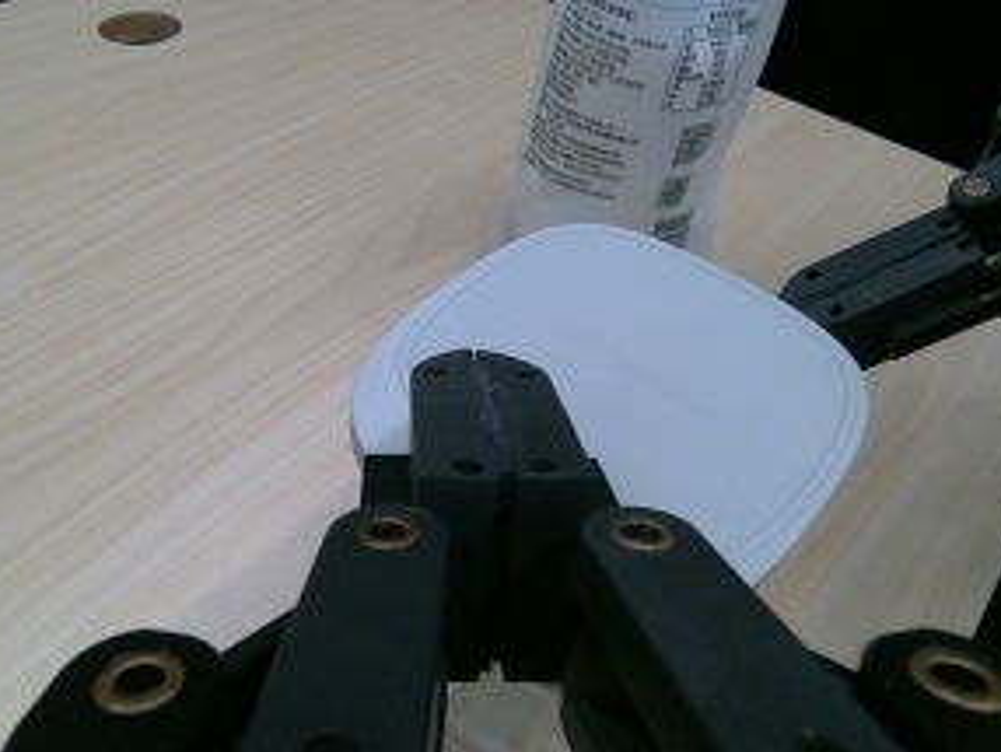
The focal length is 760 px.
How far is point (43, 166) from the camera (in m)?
0.361
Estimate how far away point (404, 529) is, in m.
0.077
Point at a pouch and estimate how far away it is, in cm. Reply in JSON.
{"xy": [635, 106], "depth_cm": 25.1}
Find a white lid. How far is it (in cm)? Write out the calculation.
Position in the image: (663, 386)
Endpoints: (408, 316), (851, 458)
Apparent size = √((851 − 408)² + (458 − 316)²) = 465 px
Real size ≈ 7.3 cm
Depth = focal length × real size ÷ apparent size = 760 × 7.3 ÷ 465 = 11.9 cm
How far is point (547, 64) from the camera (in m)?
0.268
